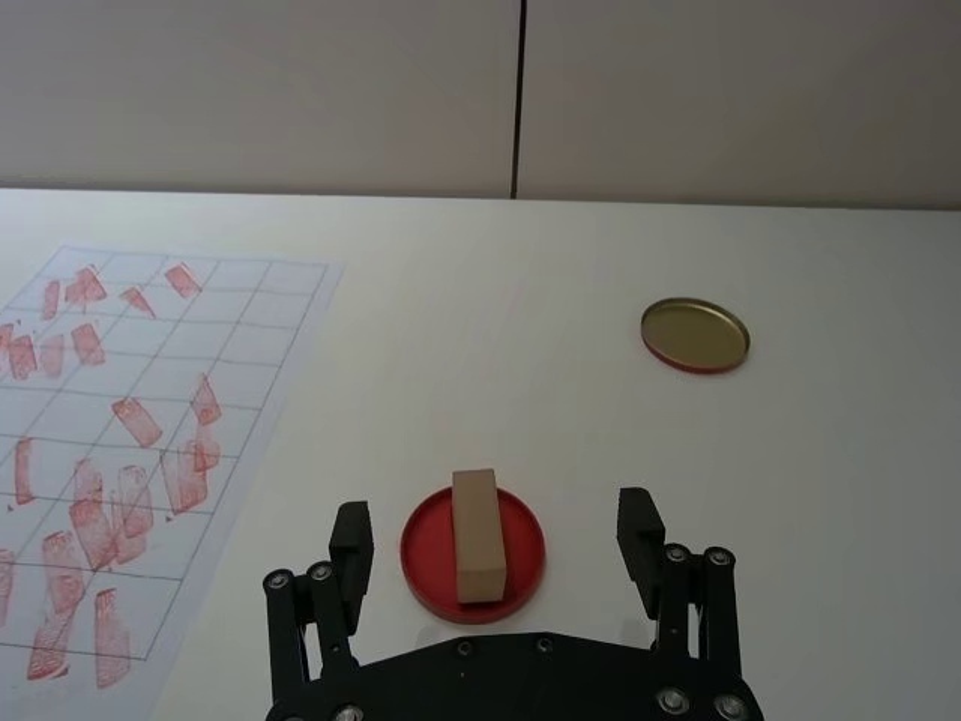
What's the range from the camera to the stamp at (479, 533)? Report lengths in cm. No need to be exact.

It's about 26cm away.

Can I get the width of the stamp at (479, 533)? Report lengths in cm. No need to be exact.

Around 2cm across.

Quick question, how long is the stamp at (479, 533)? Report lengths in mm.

Approximately 59mm.

